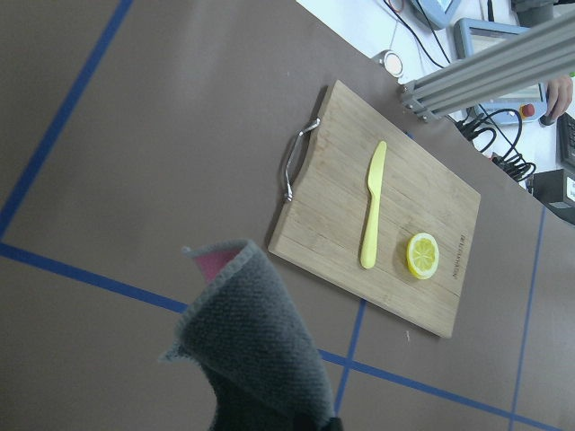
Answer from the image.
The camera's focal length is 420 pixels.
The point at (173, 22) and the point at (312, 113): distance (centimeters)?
18.7 centimeters

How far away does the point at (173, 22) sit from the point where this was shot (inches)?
17.0 inches

